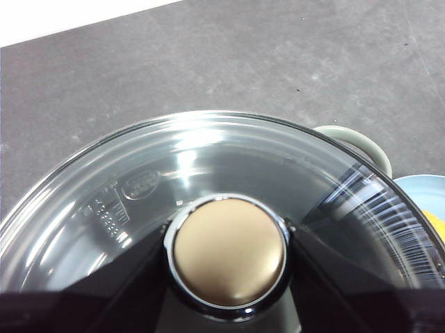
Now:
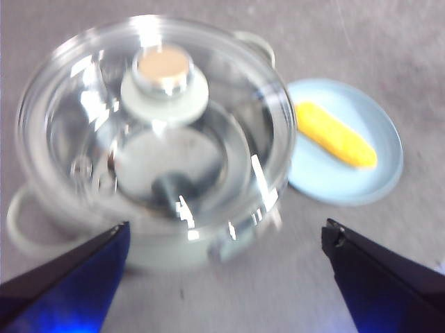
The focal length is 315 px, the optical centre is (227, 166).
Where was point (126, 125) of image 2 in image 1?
hidden
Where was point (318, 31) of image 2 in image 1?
[405, 100]
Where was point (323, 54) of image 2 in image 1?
[418, 131]
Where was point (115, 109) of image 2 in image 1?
hidden
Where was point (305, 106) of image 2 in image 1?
hidden
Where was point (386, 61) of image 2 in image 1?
out of view
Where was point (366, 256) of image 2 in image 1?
on the gripper
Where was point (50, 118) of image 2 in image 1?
hidden
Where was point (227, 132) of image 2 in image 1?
hidden
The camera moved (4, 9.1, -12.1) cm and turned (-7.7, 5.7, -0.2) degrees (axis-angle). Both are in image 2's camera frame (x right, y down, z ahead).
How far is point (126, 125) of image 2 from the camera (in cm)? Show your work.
Match in image 1: hidden, so can't triangulate
Estimated depth ~ 37.1 cm
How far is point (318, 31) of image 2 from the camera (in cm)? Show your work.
Match in image 1: (405, 100)
Lens distortion: small
Without the rotation = (405, 100) rotated by (7.7, -5.7, 0.2) degrees = (372, 59)
Parallax in x = 372 - 318 = 54 px
Pixels from centre = 372 - 227 = 145 px
Depth = (focal length * move right - pixels from centre * move ahead) / parallax = (315 * 4 - 145 * (-12.1)) / 54 = (1260 - (-1754.5)) / 54 = 3014.5 / 54 = 55.8 cm
